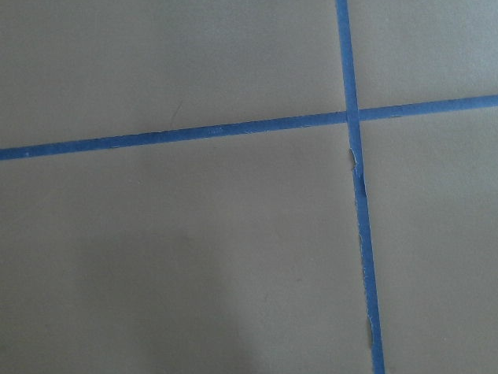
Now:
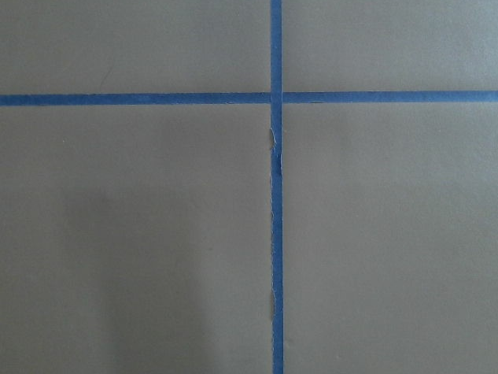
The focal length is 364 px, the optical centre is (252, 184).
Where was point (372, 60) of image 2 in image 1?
[448, 67]
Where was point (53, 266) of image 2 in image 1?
[138, 313]
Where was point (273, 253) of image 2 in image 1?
[365, 277]
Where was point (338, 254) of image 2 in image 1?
[433, 272]
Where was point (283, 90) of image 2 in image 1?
[359, 108]
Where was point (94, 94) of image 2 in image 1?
[165, 132]
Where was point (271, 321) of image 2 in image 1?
[370, 349]
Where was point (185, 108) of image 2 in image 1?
[259, 136]
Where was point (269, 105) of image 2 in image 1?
[346, 124]
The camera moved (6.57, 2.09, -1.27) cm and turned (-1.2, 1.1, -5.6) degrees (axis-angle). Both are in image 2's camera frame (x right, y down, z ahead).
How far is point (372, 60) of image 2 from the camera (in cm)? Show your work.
Match in image 1: (448, 67)
Lens distortion: small
Without the rotation = (448, 67) rotated by (1.2, -1.1, 5.6) degrees = (451, 79)
Parallax in x = 451 - 372 = 79 px
Pixels from centre = 451 - 252 = 199 px
Depth = (focal length × move right - pixels from centre × move ahead) / parallax = (364 × 6.57 - 199 × (-1.27)) / 79 = (2391.48 - (-252.73)) / 79 = 2644.21 / 79 = 33.5 cm
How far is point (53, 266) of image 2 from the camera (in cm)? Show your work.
Match in image 1: (138, 313)
Lens distortion: small
Without the rotation = (138, 313) rotated by (1.2, -1.1, 5.6) degrees = (119, 293)
Parallax in x = 119 - 53 = 66 px
Pixels from centre = 119 - 252 = -133 px
Depth = (focal length × move right - pixels from centre × move ahead) / parallax = (364 × 6.57 - (-133) × (-1.27)) / 66 = (2391.48 - 168.91) / 66 = 2222.57 / 66 = 33.7 cm
